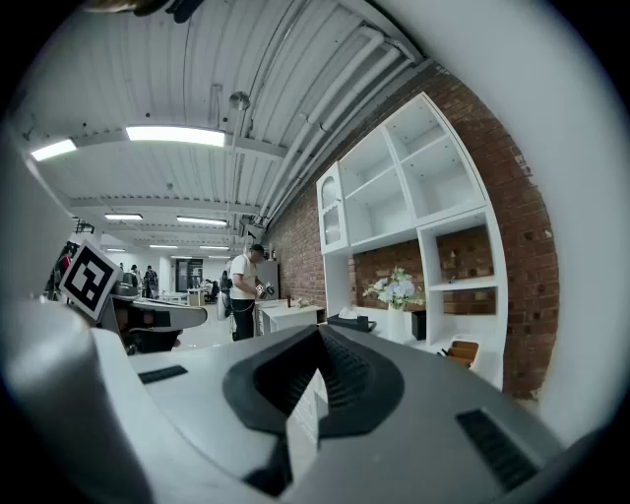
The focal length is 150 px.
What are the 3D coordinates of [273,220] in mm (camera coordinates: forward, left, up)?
(3557, 1109, 795)

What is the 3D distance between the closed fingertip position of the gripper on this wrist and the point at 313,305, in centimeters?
179.4

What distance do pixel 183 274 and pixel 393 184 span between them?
16.376ft

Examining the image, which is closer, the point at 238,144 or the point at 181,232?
the point at 238,144

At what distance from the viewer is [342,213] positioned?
2.994 ft

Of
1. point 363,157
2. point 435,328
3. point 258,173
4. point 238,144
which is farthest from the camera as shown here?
point 258,173

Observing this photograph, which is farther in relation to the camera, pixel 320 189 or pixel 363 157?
pixel 320 189

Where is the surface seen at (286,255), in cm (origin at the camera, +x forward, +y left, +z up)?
(264.2, 55.8, -4.3)

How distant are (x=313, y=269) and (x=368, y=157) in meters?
1.342

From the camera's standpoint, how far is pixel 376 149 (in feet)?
2.693

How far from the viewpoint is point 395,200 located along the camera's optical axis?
33.74 inches

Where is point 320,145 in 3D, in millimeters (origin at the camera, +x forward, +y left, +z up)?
(1574, -29, 1307)

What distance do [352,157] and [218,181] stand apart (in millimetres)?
2546

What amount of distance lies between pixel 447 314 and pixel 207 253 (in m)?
5.121

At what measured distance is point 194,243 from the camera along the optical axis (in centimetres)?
354.4

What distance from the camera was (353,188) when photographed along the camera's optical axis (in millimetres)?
997

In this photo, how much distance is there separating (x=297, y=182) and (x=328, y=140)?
811 mm

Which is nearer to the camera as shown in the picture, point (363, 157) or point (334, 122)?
point (363, 157)

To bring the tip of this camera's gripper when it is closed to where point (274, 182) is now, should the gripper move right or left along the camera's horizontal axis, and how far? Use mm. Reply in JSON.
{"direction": "left", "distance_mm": 627}

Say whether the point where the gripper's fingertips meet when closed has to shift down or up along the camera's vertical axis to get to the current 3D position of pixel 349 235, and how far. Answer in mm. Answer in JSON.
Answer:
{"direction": "up", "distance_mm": 158}

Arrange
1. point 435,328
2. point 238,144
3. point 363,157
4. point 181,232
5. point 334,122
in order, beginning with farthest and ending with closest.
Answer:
point 181,232
point 238,144
point 334,122
point 363,157
point 435,328

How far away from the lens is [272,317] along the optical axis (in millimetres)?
1335

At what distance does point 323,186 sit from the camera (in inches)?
44.19

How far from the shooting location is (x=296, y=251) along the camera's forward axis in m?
2.277

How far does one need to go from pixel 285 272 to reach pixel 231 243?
2486 mm

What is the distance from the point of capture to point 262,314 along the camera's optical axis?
1.903m

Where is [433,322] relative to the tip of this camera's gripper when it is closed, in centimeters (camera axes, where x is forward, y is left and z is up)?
(38.0, -47.9, -23.0)
